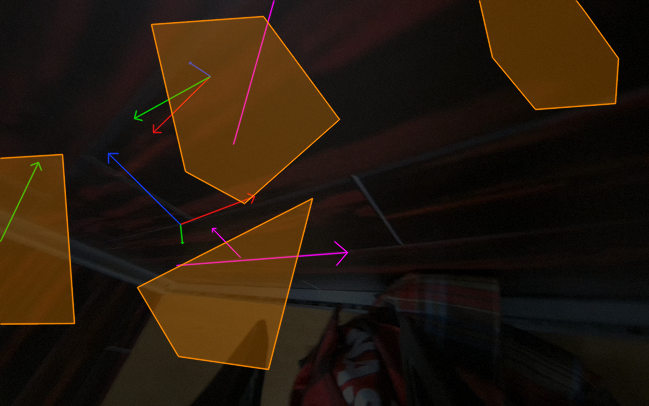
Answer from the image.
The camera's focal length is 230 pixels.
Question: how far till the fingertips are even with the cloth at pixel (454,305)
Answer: 95 mm.

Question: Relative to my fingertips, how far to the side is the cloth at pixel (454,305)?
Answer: Right: 128 mm.

